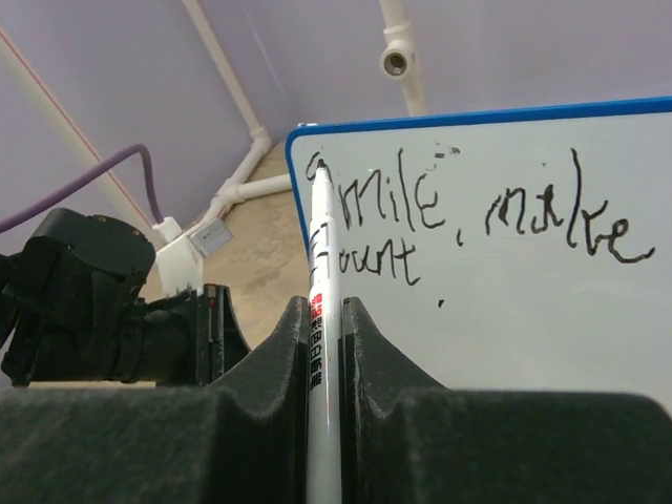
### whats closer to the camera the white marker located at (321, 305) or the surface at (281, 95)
The white marker located at (321, 305)

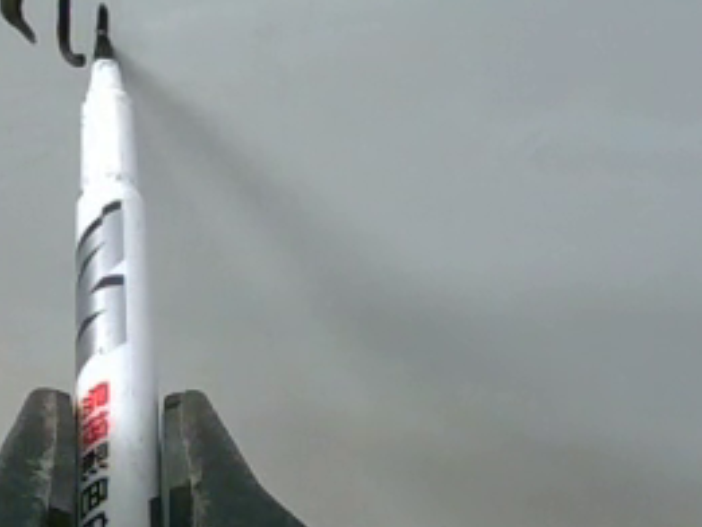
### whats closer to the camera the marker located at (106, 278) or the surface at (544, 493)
The marker located at (106, 278)

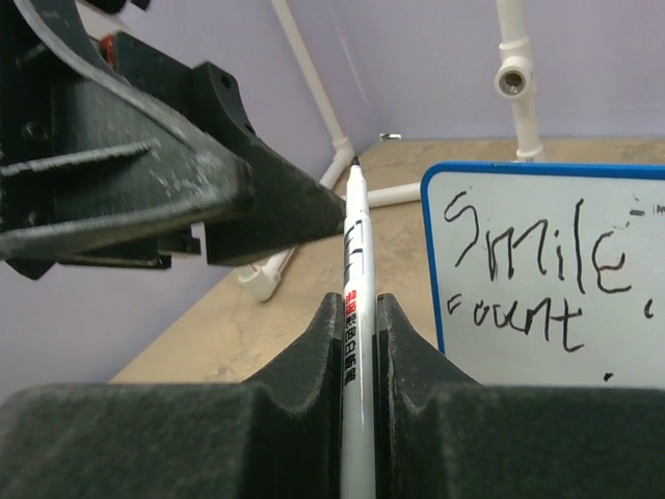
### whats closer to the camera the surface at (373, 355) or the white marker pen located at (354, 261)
The surface at (373, 355)

